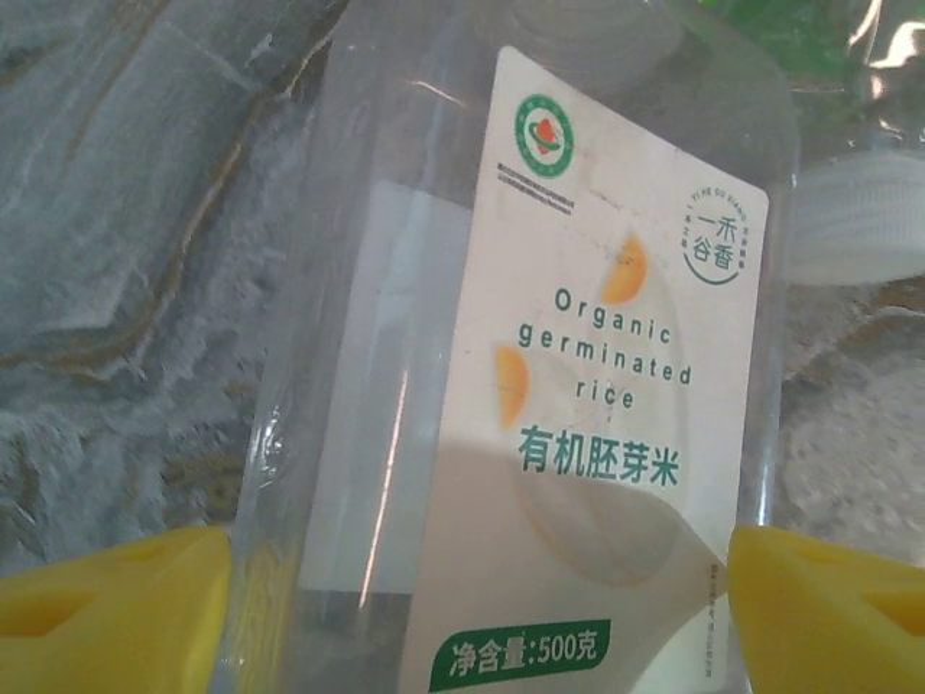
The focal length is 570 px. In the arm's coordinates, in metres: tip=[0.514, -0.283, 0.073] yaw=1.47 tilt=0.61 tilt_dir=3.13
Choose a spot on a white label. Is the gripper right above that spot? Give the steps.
White label: pixel (607, 363)
Spot straight below the gripper: (477, 561)
Gap right in the image ≈ 0.023 m
Gap up in the image ≈ 0.032 m
Image right, in the arm's axes = (cos(yaw), sin(yaw)) = (cos(1.47), sin(1.47)) = (0.101, 0.995)
Image up, in the arm's axes = (-sin(yaw), cos(yaw)) = (-0.995, 0.101)
Move = gap right * image right + gap up * image up = 0.023 * (0.101, 0.995) + 0.032 * (-0.995, 0.101) = (-0.030, 0.026) m
Target = tip + move = (0.514, -0.283) + (-0.030, 0.026) = (0.484, -0.257) m
Distance to move = sqrt((-0.030)^2 + 0.026^2) = 0.040 m
Lined up (within 0.02 m)? 0.040 >= 0.02, so no
